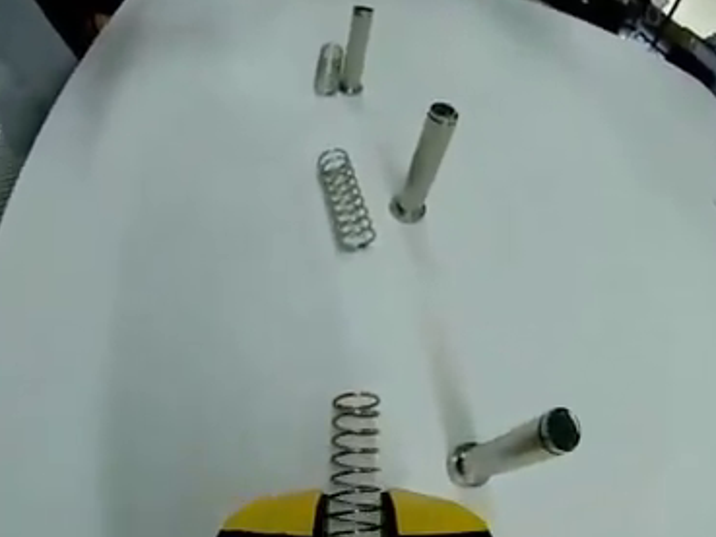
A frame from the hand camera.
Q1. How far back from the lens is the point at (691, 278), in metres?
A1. The depth is 0.217 m.

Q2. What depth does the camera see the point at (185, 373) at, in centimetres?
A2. Close to 13.1 cm.

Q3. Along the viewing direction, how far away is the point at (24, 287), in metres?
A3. That's 0.137 m.

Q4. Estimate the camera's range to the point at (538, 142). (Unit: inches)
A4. 10.1 in.

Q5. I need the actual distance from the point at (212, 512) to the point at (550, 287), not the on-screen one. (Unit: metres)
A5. Around 0.171 m, point to point.

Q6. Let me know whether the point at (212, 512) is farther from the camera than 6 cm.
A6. yep

